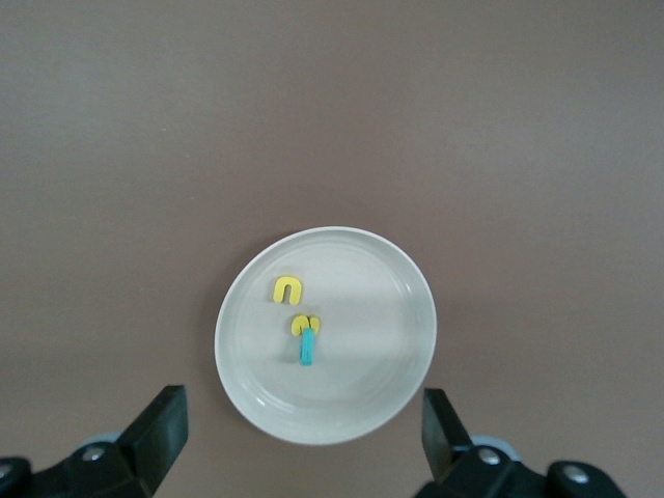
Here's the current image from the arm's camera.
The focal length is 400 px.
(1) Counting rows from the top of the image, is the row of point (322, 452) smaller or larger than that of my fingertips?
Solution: larger
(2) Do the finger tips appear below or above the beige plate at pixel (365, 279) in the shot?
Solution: below
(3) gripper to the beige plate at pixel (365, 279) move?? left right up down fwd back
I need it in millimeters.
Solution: right 41mm; up 9mm; forward 207mm
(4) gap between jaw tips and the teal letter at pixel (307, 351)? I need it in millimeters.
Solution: approx. 188mm
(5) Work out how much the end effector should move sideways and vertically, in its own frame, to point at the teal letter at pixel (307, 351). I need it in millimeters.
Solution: left 11mm; down 49mm
